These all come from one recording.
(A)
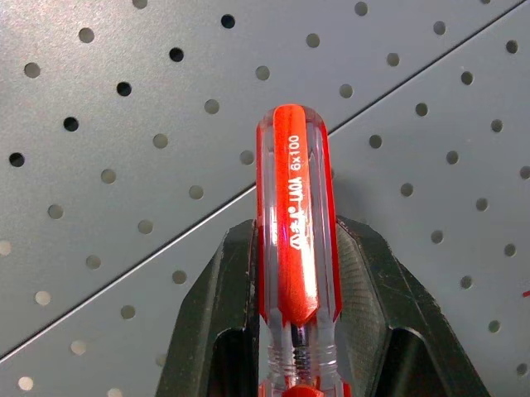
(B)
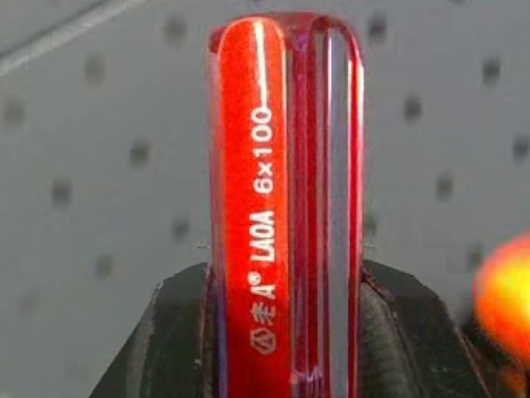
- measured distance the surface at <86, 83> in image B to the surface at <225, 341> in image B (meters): 0.12
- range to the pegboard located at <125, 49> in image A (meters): 0.13
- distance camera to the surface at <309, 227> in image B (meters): 0.08
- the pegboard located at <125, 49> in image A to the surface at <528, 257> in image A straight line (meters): 0.20
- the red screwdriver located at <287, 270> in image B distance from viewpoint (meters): 0.08
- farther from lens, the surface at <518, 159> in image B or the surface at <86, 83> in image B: surface at <518, 159> in image B
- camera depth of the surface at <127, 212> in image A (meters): 0.13
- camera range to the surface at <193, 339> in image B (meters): 0.07
